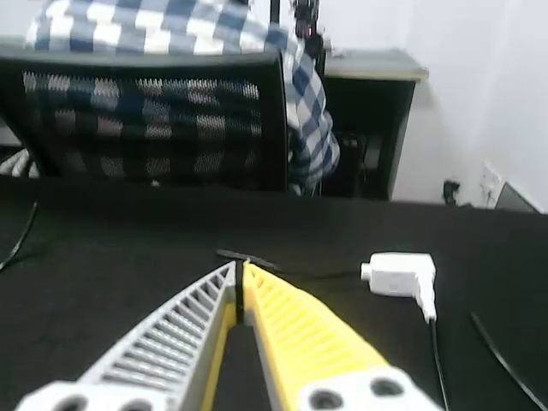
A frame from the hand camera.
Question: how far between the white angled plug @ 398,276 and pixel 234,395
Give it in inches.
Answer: approximately 6.1 inches

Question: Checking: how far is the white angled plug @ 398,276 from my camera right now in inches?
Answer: approximately 12.2 inches

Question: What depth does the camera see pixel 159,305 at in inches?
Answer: approximately 11.9 inches

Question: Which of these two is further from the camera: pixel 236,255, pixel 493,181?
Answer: pixel 493,181

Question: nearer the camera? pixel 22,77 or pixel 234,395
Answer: pixel 234,395

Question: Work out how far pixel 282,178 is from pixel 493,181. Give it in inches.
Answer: approximately 43.1 inches

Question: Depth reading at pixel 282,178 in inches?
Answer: approximately 22.3 inches

